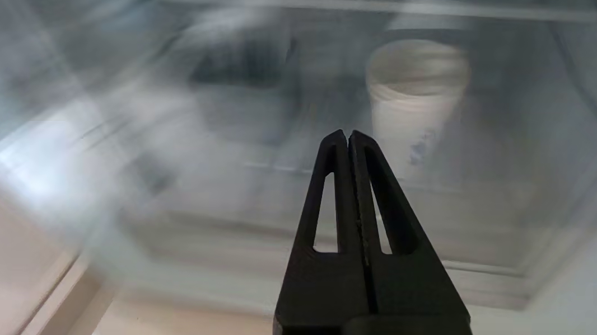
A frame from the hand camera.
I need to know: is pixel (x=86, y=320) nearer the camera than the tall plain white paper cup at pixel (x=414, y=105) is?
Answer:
No
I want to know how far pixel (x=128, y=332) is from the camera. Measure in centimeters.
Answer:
31.5 centimeters
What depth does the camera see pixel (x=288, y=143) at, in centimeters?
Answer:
36.5 centimeters
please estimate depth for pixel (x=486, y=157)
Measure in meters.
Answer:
0.317 meters
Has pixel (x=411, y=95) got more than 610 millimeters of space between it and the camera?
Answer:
No
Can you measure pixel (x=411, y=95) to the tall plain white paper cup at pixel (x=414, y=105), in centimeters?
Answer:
0.8 centimeters
